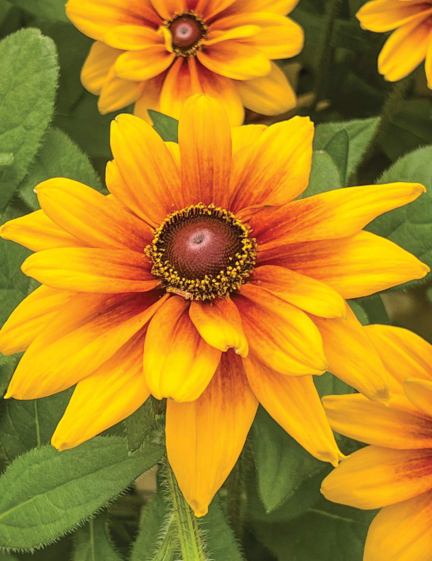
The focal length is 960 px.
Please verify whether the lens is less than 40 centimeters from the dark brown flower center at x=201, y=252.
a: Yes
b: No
a
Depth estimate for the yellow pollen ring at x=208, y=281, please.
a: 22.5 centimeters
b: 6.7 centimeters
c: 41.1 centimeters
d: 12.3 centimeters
a
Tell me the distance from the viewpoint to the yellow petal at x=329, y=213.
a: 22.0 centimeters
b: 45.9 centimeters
a
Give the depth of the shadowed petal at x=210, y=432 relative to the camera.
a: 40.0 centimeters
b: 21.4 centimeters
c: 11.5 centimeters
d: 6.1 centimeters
b
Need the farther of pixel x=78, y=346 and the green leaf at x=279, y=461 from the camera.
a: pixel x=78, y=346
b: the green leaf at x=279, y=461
b
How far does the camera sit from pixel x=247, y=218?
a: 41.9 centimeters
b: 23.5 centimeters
b
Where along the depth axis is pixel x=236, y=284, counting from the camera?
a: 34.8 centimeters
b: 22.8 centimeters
b
